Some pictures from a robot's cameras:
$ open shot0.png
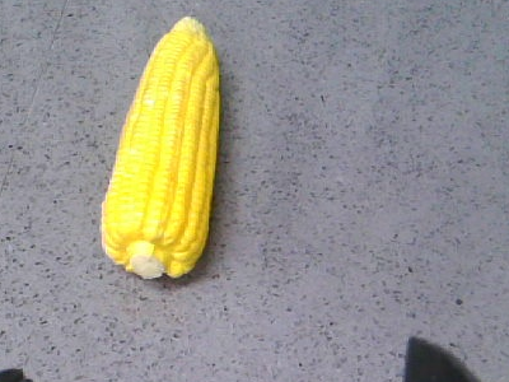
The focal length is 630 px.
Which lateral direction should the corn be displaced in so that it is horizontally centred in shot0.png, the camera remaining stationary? Right.
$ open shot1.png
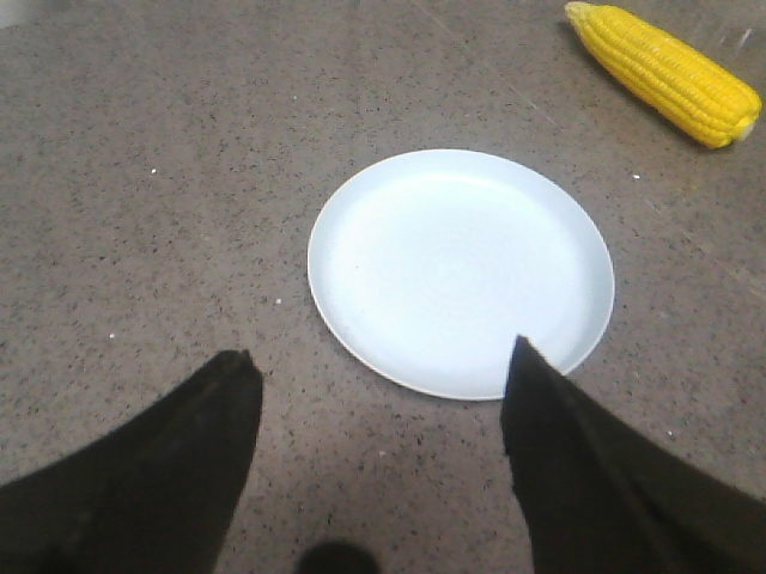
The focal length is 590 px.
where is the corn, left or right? Right.
